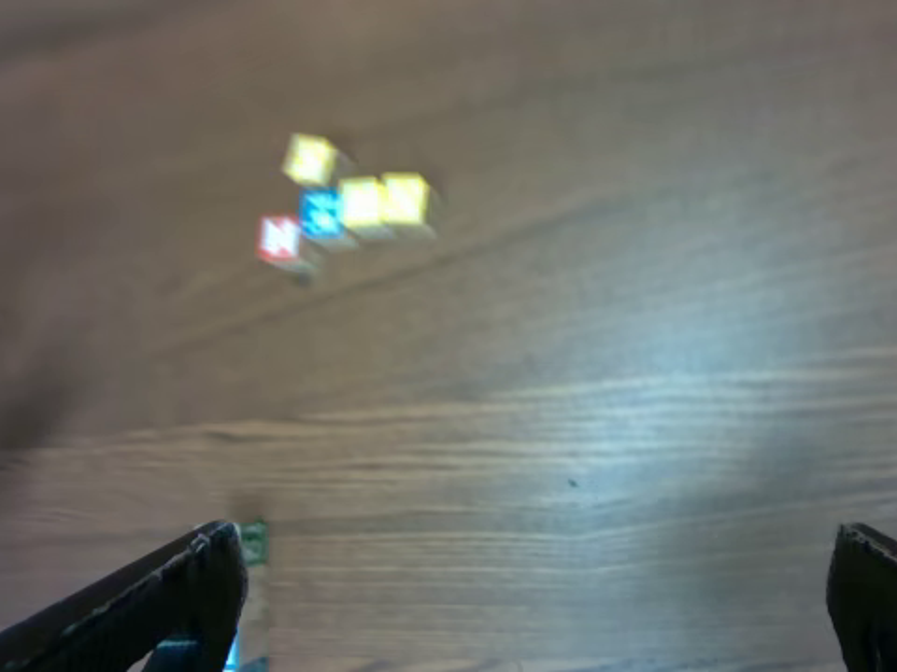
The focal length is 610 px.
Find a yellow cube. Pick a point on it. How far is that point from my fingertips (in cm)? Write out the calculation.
Where the fingertips would meet: at (531, 556), depth ≈ 9.5 cm
Yellow cube: at (311, 157), depth ≈ 42.5 cm
Forward = object depth - fingertip depth = 42.5 - 9.5 = 33.0 cm
Right of the fingertips ≈ -15.6 cm
Down from the fingertips ≈ -15.9 cm
Distance = sqrt(forward^2 + right^2 + down^2) = sqrt(33.0^2 + (-15.6)^2 + (-15.9)^2) = 39.8 cm
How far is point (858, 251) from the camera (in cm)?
35.4
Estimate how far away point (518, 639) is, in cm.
36.8
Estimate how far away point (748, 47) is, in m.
0.390
